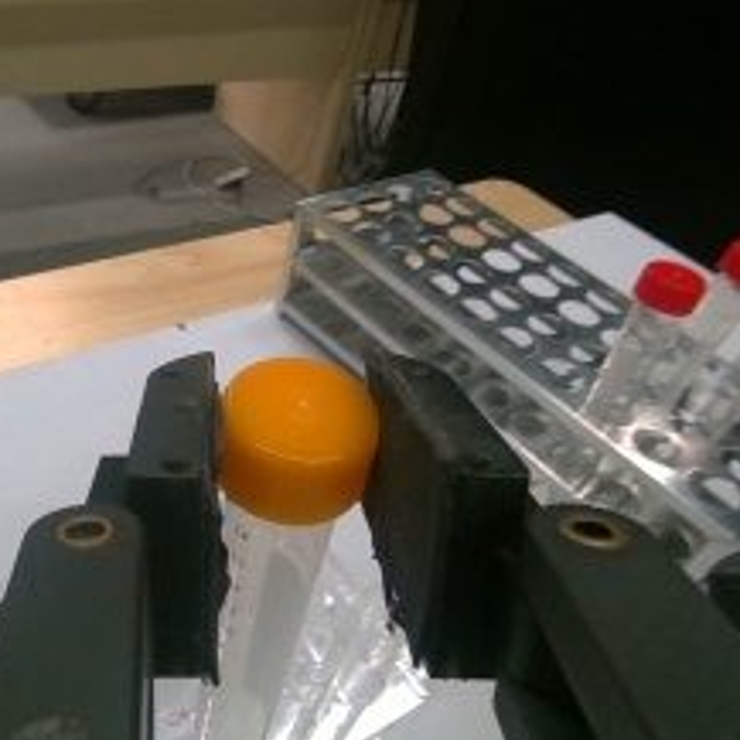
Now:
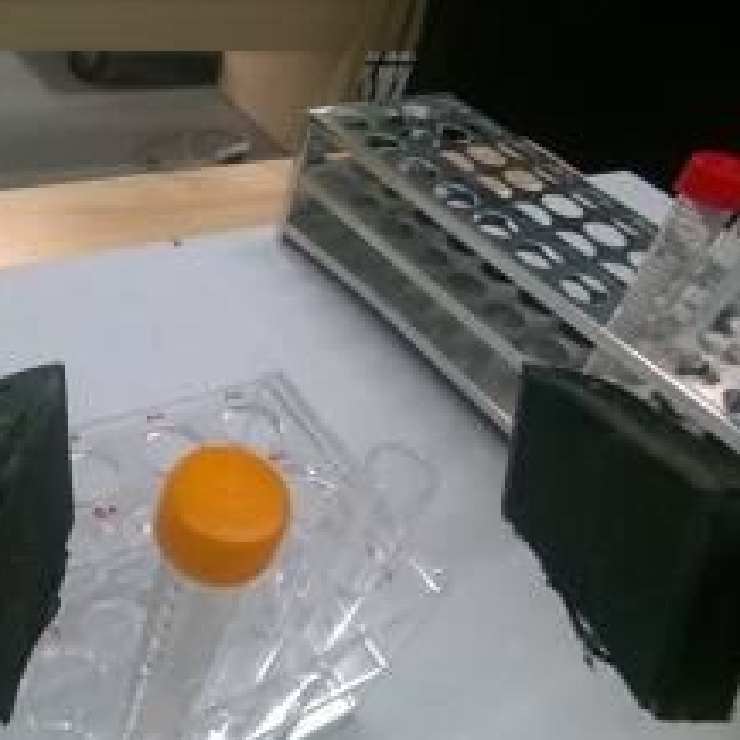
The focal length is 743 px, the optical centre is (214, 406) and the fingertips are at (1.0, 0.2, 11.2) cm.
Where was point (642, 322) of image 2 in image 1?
[613, 403]
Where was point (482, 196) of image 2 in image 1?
[461, 279]
